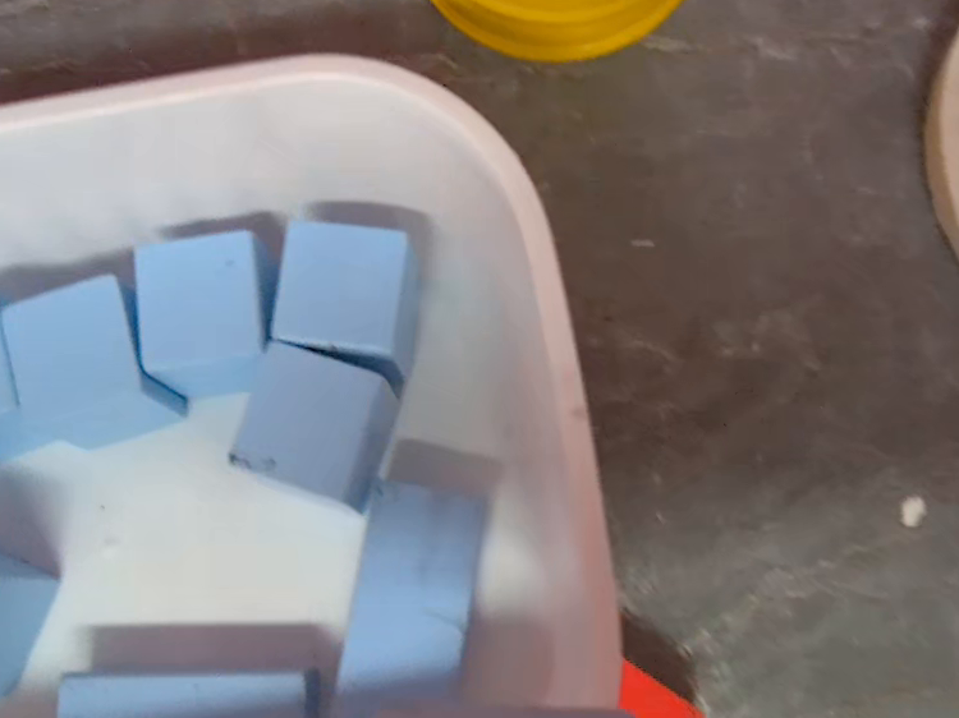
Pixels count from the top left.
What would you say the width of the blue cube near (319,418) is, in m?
about 0.034 m
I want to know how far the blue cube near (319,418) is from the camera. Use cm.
about 20.2 cm
